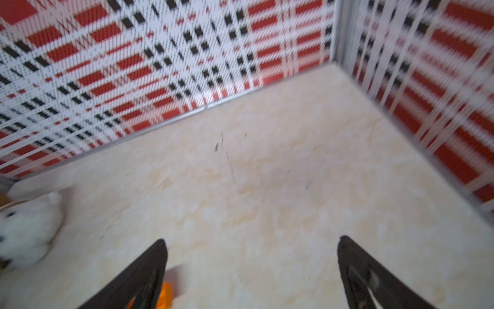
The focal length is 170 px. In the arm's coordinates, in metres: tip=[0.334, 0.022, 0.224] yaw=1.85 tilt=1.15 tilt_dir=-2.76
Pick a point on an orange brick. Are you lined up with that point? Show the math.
Orange brick: pixel (166, 292)
Spot straight below the gripper: (281, 284)
Offset right in the image ≈ -0.185 m
Offset up in the image ≈ -0.011 m
Image right, in the arm's axes = (cos(yaw), sin(yaw)) = (cos(1.85), sin(1.85)) = (-0.276, 0.961)
Image up, in the arm's axes = (-sin(yaw), cos(yaw)) = (-0.961, -0.276)
Move = offset right · image right + offset up · image up = -0.185 · (-0.276, 0.961) + (-0.011) · (-0.961, -0.276) = (0.062, -0.175) m
Goal = tip + move = (0.334, 0.022) + (0.062, -0.175) = (0.396, -0.153) m
Distance to move = √(0.062² + (-0.175)²) = 0.186 m
Lined up (within 0.02 m)? 0.186 ≥ 0.02, so no
